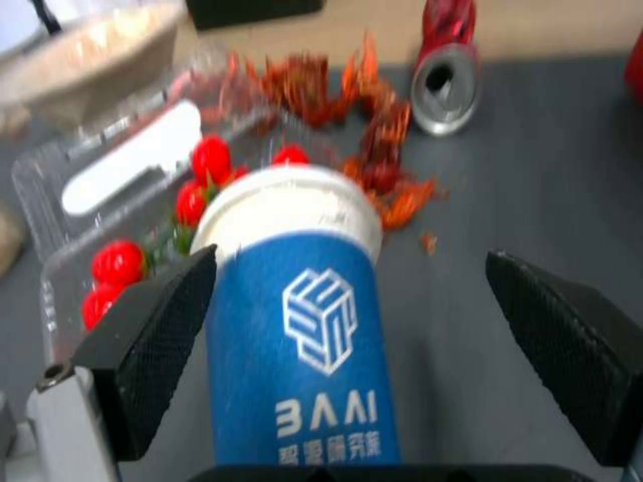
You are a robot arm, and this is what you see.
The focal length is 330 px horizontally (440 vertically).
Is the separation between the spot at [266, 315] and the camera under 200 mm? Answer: yes
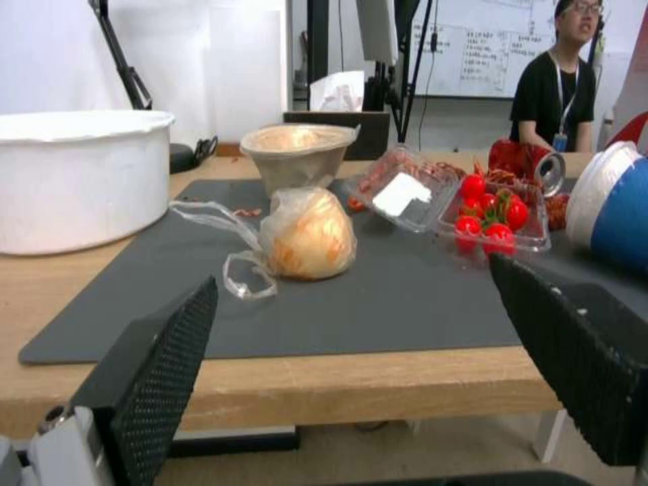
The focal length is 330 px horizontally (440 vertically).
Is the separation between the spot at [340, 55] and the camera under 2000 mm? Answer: no
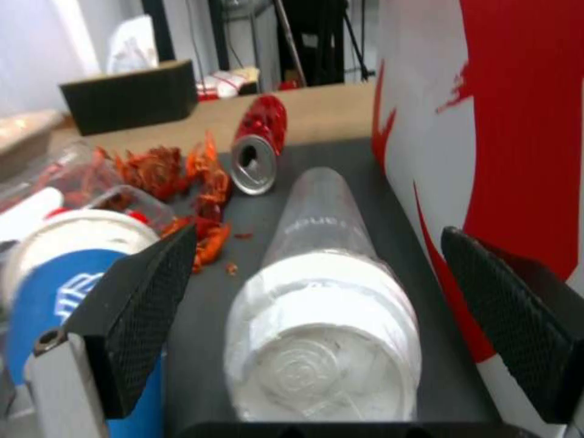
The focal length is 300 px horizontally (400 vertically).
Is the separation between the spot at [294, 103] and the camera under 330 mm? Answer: no
